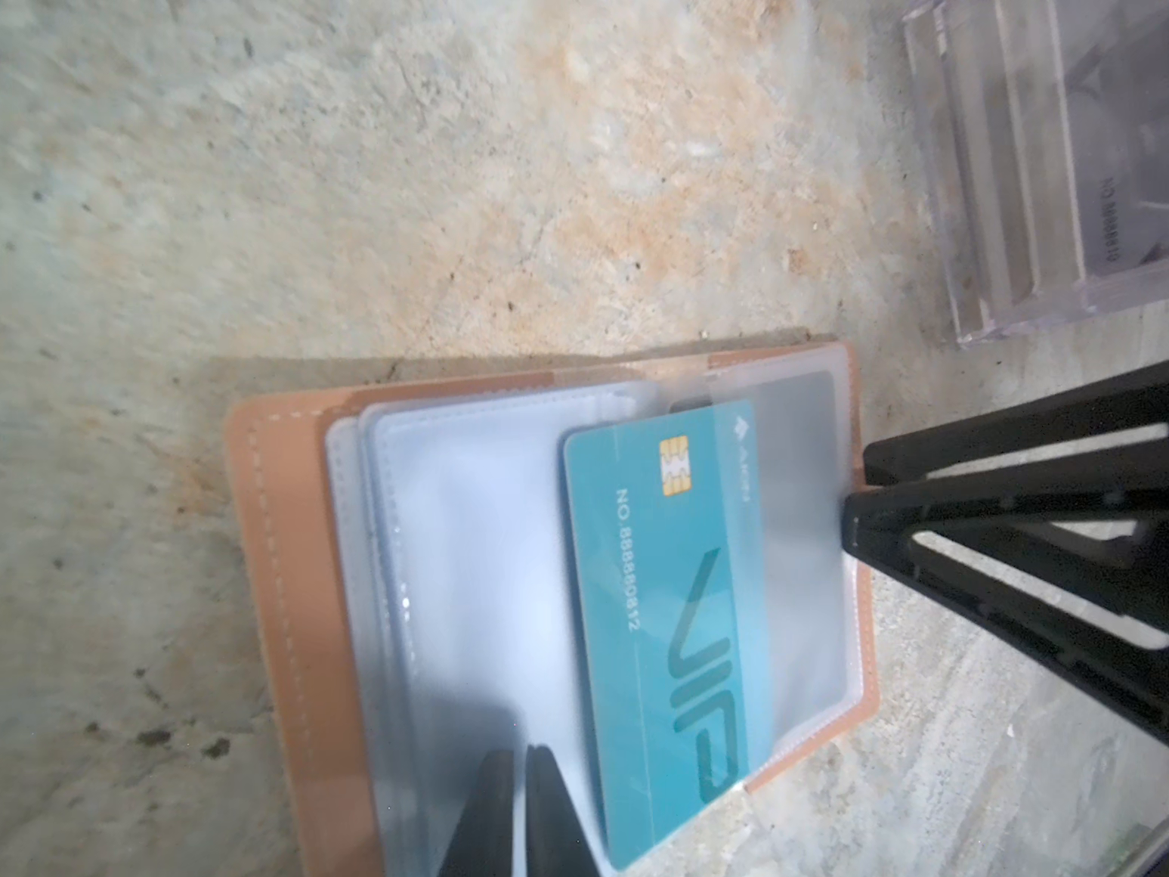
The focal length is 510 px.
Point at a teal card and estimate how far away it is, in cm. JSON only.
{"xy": [666, 598], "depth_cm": 10.6}
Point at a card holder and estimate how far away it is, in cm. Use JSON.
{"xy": [282, 550], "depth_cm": 7.8}
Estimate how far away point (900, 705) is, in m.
0.17
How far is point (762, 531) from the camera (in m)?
0.12
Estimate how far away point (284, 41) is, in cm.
7.8
